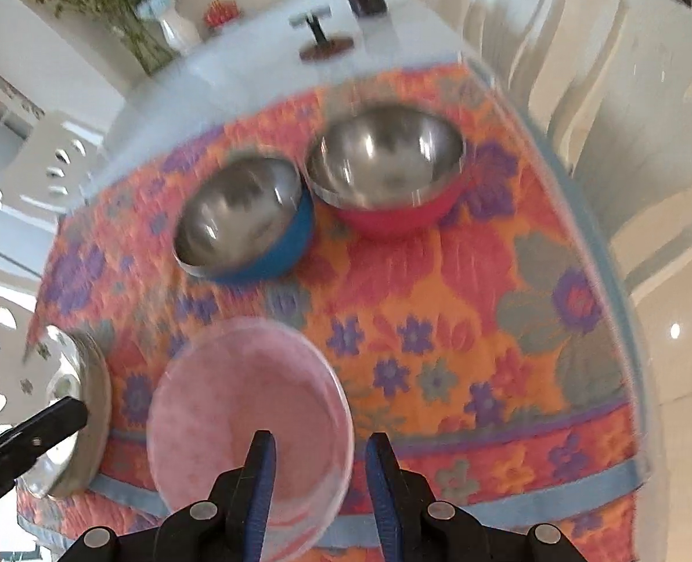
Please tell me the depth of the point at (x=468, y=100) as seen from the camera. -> 341 mm.
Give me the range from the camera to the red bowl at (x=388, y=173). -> 285 mm.
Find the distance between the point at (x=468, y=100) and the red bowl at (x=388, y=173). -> 161 mm.
